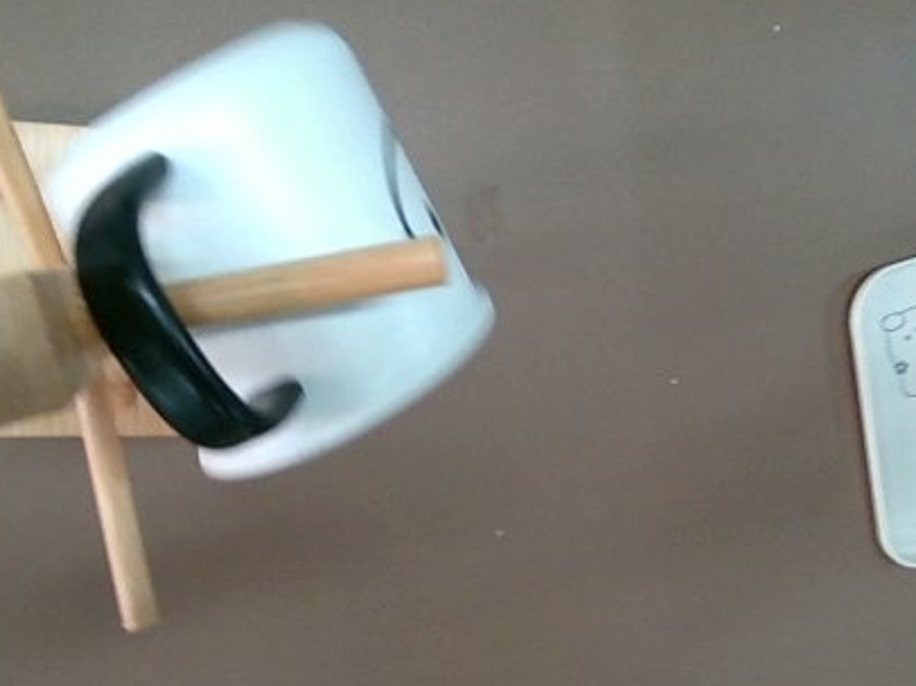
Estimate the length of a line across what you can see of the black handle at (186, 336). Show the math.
Actual size ~ 6.1 cm
Opposite edges: (100, 192), (247, 438)
Size in pixels = sqrt((247 - 100)**2 + (438 - 192)**2) = 287 px
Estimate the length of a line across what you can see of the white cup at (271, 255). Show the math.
Actual size ~ 9.7 cm
Opposite edges: (170, 78), (369, 427)
Size in pixels = sqrt((369 - 170)**2 + (427 - 78)**2) = 402 px
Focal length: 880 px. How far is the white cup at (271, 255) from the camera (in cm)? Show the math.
Depth = focal length * actual size / size in pixels = 880 * 9.7 / 402 = 21.2 cm
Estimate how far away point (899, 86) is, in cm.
55.9
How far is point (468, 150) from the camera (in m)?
0.501
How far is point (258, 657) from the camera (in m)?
0.523
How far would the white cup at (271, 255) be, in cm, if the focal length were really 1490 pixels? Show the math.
Depth = focal length * actual size / size in pixels = 1490 * 9.7 / 402 = 36.0 cm
